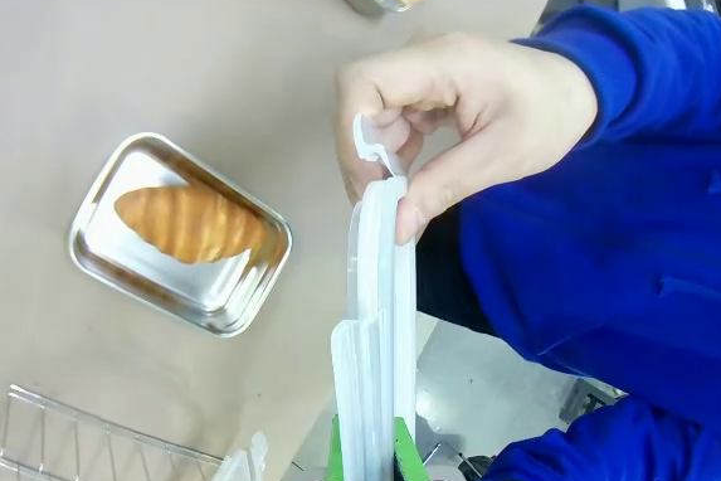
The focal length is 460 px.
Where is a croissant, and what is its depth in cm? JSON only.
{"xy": [193, 223], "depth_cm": 37.9}
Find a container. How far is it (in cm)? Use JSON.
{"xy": [218, 296], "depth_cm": 45.9}
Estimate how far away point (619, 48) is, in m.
0.198
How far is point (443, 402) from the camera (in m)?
2.180
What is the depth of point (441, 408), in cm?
218.4
